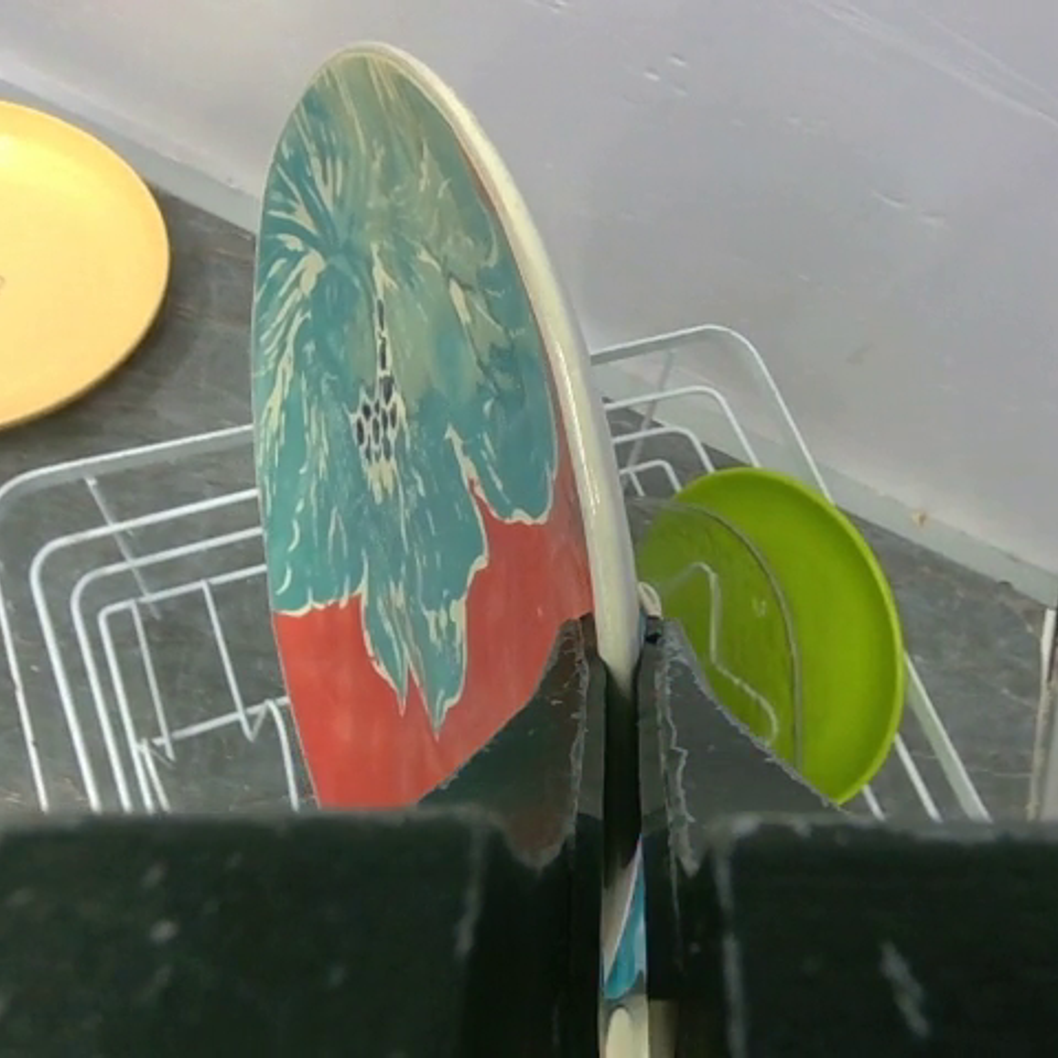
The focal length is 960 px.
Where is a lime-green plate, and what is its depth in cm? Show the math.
Location: (816, 552)
Edge pixels: (749, 467), (882, 763)
Span in the image = sqrt((882 - 749)^2 + (763 - 467)^2) = 325 px
Real span: about 12.8 cm
Distance from the camera = focal length * real span / span in the image = 960 * 12.8 / 325 = 37.8 cm
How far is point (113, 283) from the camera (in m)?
0.473
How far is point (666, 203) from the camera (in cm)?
45.4
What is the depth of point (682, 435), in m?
0.543
